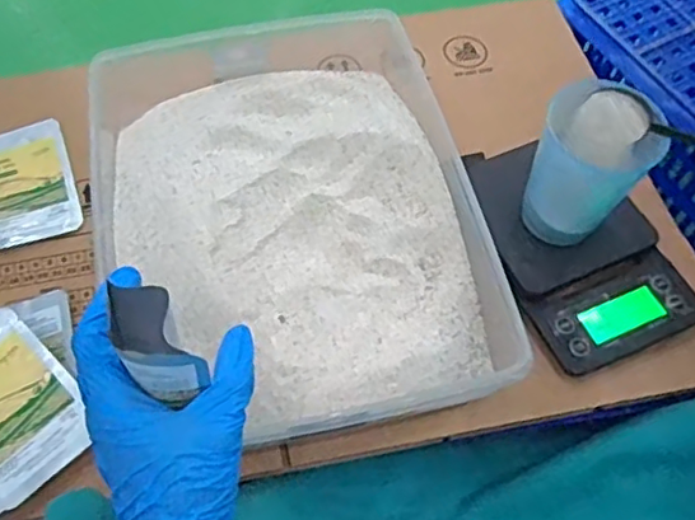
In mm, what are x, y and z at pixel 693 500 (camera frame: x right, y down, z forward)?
(238, 166, 535)

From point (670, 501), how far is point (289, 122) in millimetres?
421

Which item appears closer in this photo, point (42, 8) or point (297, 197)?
point (297, 197)

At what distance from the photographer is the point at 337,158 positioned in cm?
62.7

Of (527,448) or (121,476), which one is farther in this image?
(527,448)

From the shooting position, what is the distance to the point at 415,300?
1.892ft

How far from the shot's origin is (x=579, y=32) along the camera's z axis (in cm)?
78.3

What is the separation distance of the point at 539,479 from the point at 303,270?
0.24 metres

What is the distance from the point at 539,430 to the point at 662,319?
0.417 ft

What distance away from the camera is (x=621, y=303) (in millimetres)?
588

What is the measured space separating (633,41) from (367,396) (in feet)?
1.67

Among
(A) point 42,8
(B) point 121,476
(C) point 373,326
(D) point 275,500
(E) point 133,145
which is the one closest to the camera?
(B) point 121,476

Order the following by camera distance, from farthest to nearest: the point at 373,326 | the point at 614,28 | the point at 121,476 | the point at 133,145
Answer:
the point at 614,28, the point at 133,145, the point at 373,326, the point at 121,476

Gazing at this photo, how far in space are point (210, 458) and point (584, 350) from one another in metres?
0.33

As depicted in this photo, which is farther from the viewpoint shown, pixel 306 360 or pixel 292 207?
pixel 292 207

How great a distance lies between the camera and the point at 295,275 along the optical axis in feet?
1.88

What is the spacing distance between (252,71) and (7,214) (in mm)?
265

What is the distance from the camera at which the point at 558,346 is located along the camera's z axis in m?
0.57

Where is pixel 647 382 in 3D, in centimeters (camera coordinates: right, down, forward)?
(22.2, 9.0, 56.8)

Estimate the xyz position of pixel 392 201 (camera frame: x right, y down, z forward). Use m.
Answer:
(0.037, -0.049, 0.611)

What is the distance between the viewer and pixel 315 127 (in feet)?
2.11

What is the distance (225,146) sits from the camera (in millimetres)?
617

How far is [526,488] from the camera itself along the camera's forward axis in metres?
0.57
